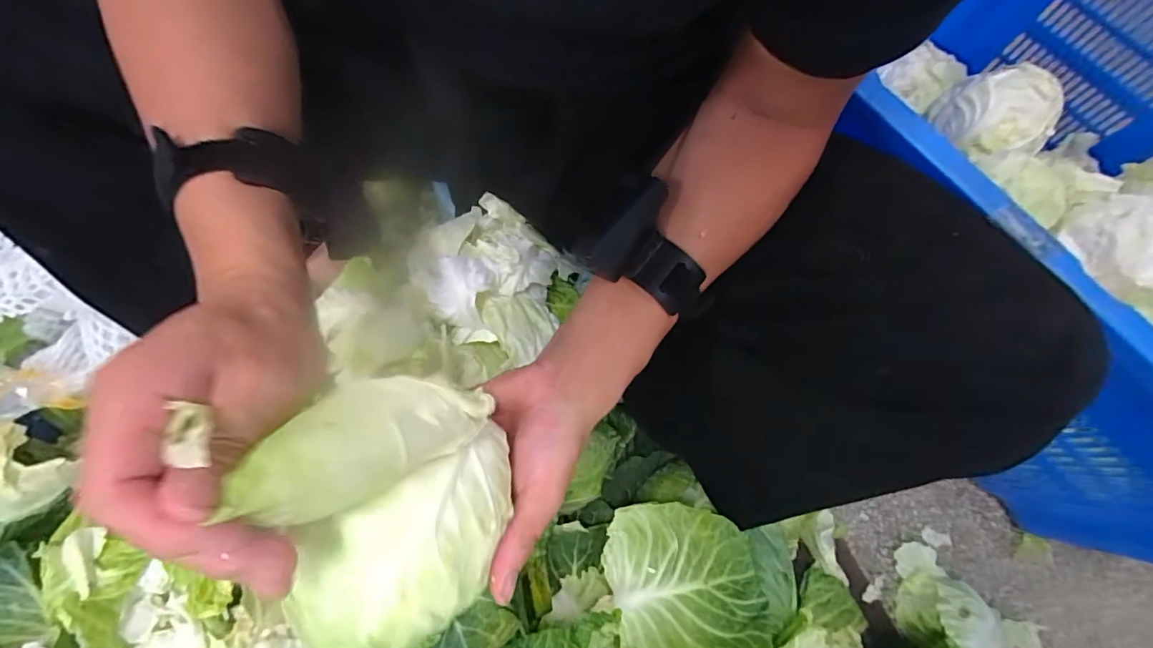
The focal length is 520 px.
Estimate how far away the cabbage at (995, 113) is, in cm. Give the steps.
Edges: (929, 109), (1063, 109)
Actual size ≈ 16.5 cm
Size in the image = 1063 - 929 = 134 px
Depth = focal length × actual size / size in the image = 520 × 16.5 / 134 = 64.0 cm
